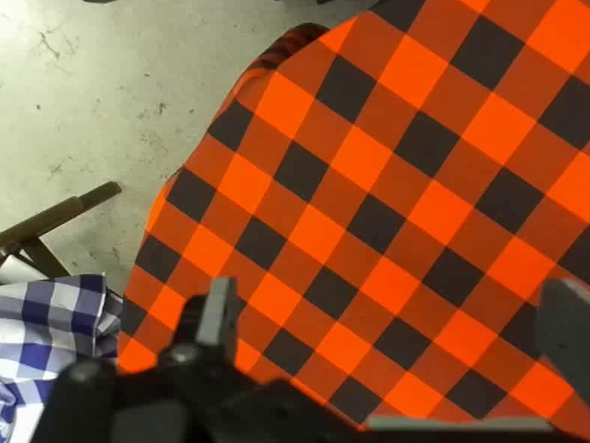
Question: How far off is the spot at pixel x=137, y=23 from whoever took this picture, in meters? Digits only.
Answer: 1.335

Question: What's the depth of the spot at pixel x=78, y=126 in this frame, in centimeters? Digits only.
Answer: 146.2

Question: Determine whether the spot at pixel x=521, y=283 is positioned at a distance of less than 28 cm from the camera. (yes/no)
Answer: no

